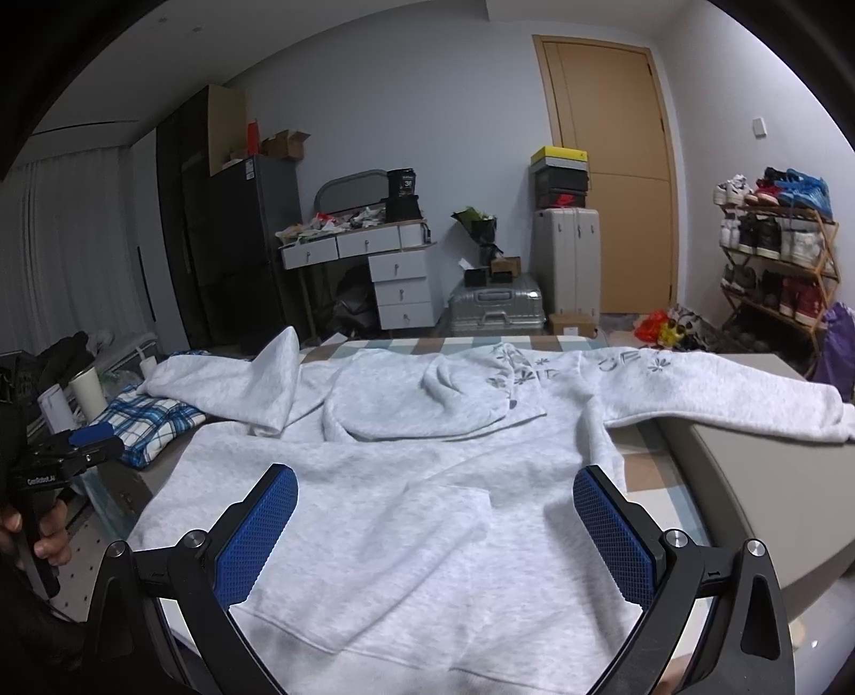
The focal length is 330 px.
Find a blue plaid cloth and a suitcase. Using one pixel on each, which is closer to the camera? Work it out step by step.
Blue plaid cloth: pixel (158, 428), depth ≈ 29.9 cm
Suitcase: pixel (494, 310), depth ≈ 148.3 cm
Compare the depths: 29.9 < 148.3
Closer: blue plaid cloth
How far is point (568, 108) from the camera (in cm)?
144.7
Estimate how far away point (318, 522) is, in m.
0.242
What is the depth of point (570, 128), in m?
1.509
